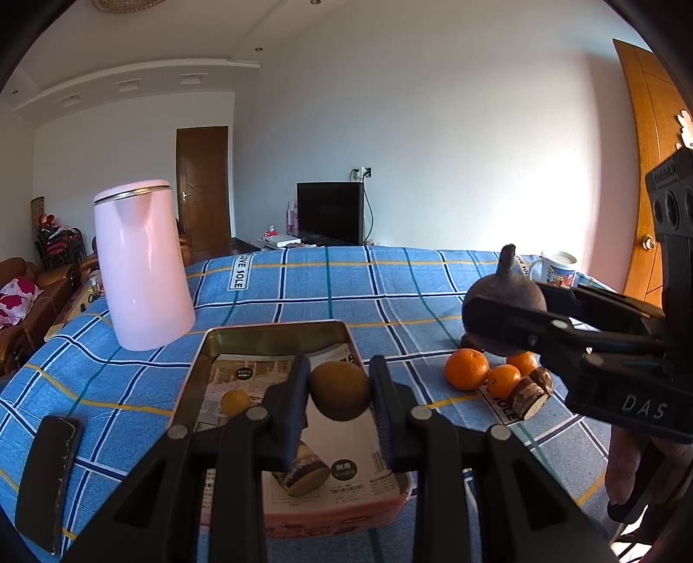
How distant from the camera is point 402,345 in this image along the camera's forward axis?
12.20 inches

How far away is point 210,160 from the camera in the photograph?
3.52 metres

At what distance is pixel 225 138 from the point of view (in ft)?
11.54

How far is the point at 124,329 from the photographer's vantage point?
26.7cm

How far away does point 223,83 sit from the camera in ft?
9.11

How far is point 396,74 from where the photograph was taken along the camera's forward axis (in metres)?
1.25

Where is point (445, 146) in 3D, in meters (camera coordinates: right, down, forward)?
(0.593, -0.838, 1.218)

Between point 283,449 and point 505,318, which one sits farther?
point 505,318

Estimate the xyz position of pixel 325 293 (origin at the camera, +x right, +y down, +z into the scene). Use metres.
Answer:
(-0.022, -0.005, 0.431)

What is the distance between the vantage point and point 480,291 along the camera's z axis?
0.12m

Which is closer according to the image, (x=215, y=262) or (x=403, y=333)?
(x=403, y=333)

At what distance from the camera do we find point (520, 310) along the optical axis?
9.3cm

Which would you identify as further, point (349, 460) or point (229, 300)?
point (229, 300)

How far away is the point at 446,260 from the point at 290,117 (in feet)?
8.51

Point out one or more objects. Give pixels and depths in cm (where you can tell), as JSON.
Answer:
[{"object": "paper-lined metal tin", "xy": [273, 338], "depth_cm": 27.7}, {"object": "tall pink kettle", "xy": [141, 268], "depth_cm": 25.8}, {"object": "printed mug", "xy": [557, 268], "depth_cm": 40.4}, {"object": "brown-green round fruit", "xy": [340, 390], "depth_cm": 10.0}, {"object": "black phone", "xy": [48, 468]}, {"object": "small yellow fruit", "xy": [235, 402], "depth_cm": 19.6}]

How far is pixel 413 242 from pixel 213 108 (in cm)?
398.7

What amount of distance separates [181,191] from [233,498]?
4471 mm

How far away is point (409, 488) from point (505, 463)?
3.17 inches
